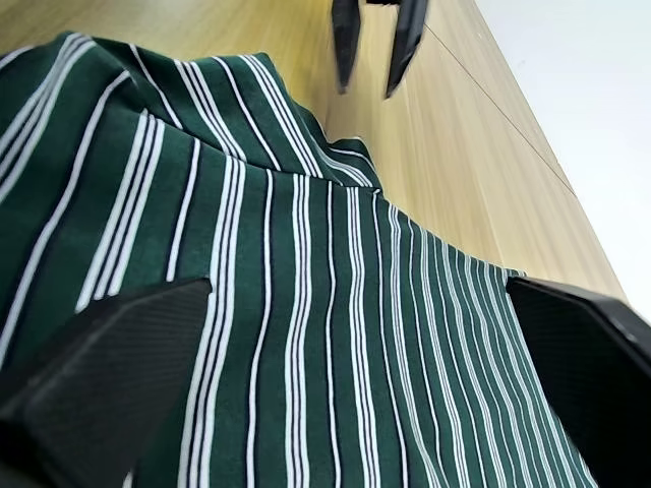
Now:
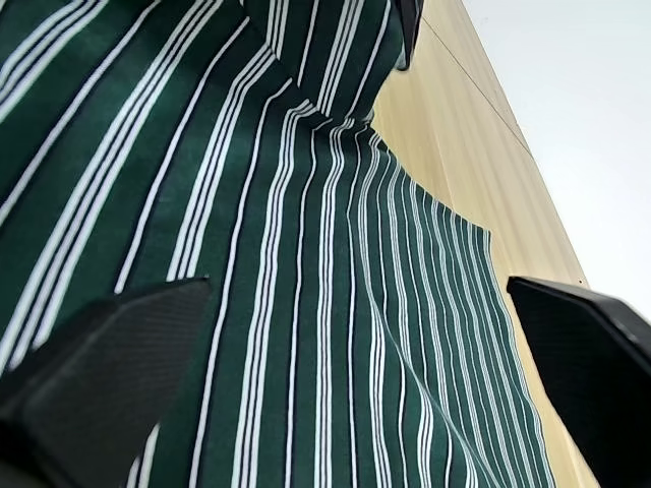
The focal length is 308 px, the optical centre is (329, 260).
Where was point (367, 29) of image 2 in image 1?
moved
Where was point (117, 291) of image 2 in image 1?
hidden
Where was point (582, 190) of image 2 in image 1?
[635, 236]
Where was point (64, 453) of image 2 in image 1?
on the gripper
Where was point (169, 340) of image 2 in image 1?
on the gripper
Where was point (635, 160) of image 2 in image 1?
out of view
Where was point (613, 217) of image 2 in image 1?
out of view
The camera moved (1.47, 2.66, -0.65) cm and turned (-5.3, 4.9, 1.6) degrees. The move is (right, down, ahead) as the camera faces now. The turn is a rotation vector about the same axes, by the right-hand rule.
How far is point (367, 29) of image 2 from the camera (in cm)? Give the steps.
Match in image 1: it moved, so can't triangulate
Estimated depth: about 19.1 cm
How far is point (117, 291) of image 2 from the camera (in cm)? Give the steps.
Match in image 1: hidden, so can't triangulate
Estimated depth: about 11.4 cm
